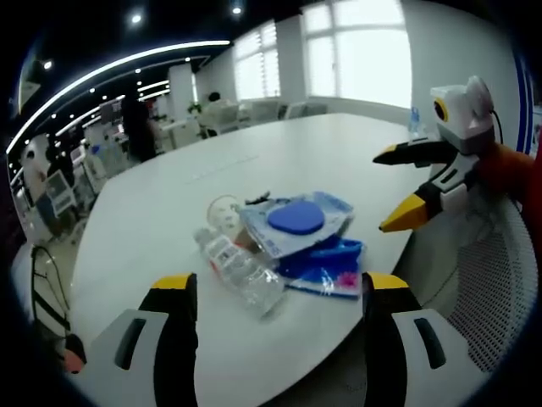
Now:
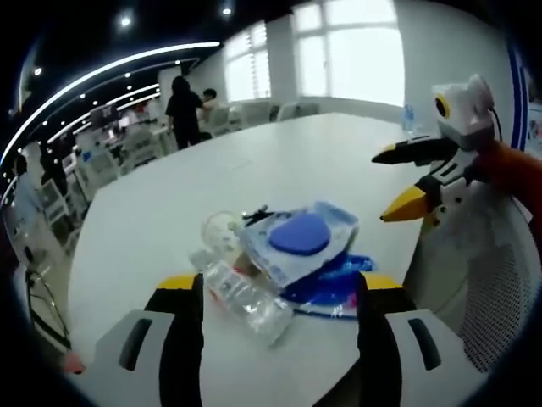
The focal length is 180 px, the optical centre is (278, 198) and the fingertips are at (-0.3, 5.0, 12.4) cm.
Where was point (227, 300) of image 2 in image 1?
[224, 270]
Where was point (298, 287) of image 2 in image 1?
[291, 262]
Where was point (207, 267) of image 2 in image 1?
[210, 242]
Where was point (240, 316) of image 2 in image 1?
[236, 286]
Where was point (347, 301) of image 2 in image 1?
[338, 279]
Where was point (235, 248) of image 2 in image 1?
[236, 225]
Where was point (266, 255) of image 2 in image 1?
[263, 230]
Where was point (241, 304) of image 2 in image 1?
[237, 274]
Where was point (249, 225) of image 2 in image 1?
[250, 205]
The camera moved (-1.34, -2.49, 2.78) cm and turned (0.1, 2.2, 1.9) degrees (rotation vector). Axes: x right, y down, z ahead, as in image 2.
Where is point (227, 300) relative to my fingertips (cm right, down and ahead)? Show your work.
Same point in image 1: (224, 270)
Lens distortion: too large to triangulate
Depth ≈ 17.4 cm
Right of the camera ≈ -5.8 cm
Down from the camera ≈ 11.5 cm
Offset = (right, down, depth) - fingertips = (-5.8, 11.5, 17.4) - (-0.3, 5.0, 12.4) = (-5.5, 6.5, 5.0) cm
If I closed now, would that point be between the fingertips? no
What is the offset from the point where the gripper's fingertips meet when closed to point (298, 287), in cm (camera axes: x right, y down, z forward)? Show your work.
Same point in image 1: (291, 262)
Lens distortion: too large to triangulate
Depth ≈ 21.2 cm
Right of the camera ≈ 2.6 cm
Down from the camera ≈ 11.5 cm
Offset = (right, down, depth) - fingertips = (2.6, 11.5, 21.2) - (-0.3, 5.0, 12.4) = (2.9, 6.5, 8.8) cm
If I closed now, would that point be between the fingertips? no
